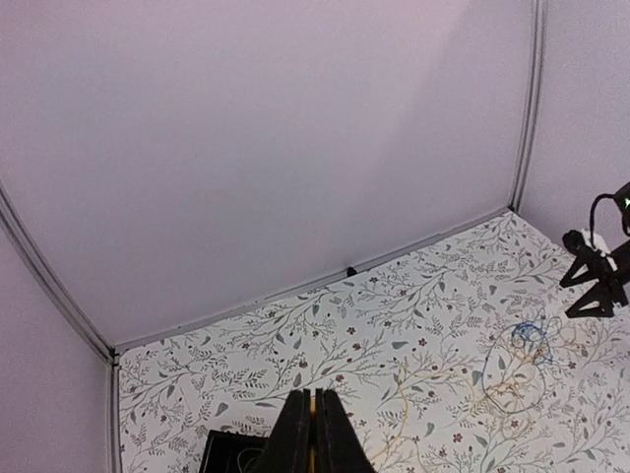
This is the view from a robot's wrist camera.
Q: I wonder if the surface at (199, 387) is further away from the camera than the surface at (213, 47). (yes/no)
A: Yes.
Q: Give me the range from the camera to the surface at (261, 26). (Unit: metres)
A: 0.450 m.
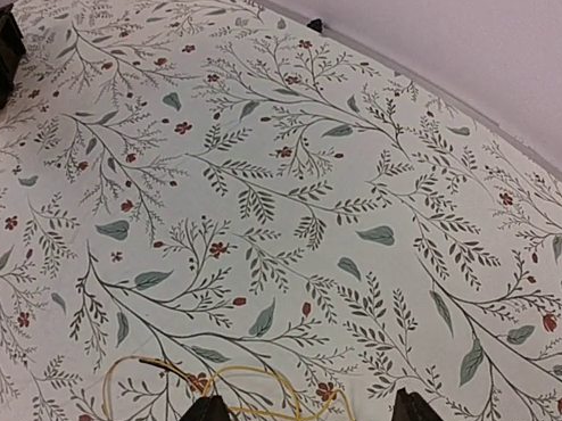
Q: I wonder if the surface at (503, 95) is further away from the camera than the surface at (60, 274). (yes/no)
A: Yes.
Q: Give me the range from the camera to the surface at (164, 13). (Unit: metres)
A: 0.506 m.
